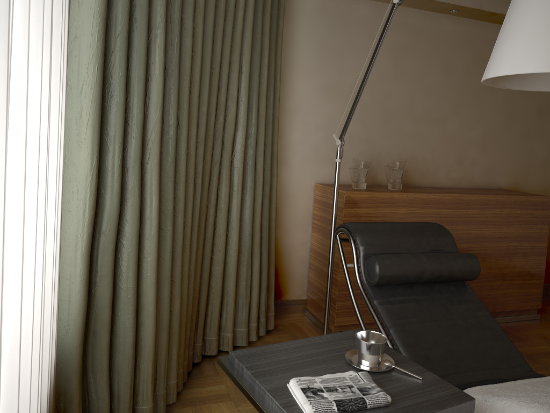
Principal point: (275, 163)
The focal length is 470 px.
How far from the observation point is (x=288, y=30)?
3.07 metres

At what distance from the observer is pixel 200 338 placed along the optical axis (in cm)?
241

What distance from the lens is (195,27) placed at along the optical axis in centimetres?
203

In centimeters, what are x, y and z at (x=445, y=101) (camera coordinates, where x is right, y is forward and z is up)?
(127, 353, 46)

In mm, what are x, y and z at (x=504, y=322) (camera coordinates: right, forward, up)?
(1614, 3335, -1114)

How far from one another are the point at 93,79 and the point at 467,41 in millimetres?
2946

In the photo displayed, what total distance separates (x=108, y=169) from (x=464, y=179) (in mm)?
2874

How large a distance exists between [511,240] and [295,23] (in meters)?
2.09

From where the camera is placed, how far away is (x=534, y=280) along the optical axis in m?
3.38

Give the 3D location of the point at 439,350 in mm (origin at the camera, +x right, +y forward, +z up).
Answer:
(657, 1895, -744)

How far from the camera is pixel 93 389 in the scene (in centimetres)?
168

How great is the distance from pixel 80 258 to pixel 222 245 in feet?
3.25

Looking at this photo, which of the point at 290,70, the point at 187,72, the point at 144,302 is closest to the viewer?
the point at 144,302

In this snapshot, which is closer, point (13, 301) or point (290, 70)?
point (13, 301)

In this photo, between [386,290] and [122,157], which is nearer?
[122,157]

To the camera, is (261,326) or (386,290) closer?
(386,290)

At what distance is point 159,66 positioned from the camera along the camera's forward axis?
1.78 m

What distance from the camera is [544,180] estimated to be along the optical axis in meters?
3.94

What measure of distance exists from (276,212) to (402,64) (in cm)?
144

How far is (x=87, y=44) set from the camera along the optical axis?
1512 mm

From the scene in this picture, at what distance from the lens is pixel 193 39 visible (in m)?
2.03

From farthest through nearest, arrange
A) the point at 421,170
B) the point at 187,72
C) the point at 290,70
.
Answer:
the point at 421,170 → the point at 290,70 → the point at 187,72

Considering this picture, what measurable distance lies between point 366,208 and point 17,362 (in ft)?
7.61
